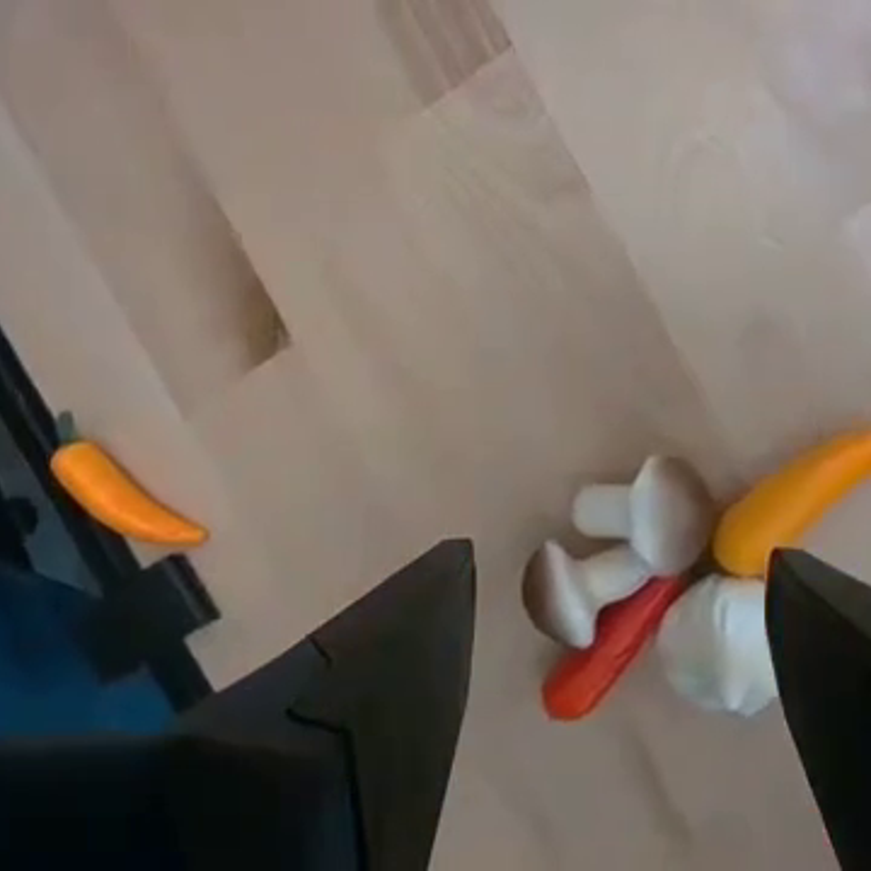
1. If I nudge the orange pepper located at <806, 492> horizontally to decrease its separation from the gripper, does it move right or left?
Left
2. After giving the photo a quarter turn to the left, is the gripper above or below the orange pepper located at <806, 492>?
Below
